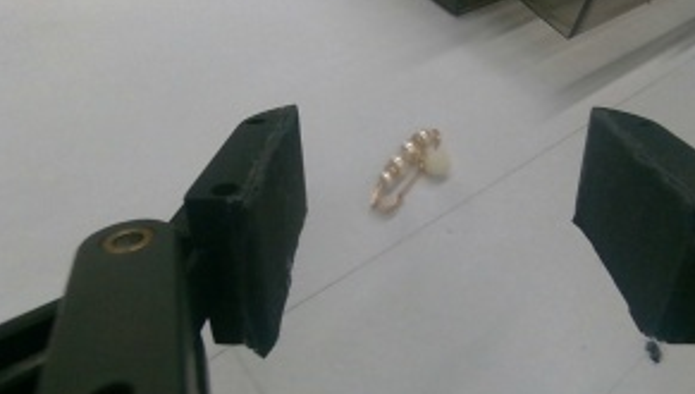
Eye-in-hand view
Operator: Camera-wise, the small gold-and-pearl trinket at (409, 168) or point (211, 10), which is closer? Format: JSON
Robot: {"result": "small gold-and-pearl trinket at (409, 168)"}
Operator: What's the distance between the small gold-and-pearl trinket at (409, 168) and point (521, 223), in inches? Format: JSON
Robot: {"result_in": 2.2}
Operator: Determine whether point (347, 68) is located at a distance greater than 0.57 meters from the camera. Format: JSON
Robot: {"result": false}
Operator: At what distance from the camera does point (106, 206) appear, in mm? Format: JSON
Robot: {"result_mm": 226}
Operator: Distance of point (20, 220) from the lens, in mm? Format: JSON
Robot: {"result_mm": 222}
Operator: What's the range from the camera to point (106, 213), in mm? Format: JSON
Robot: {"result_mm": 224}
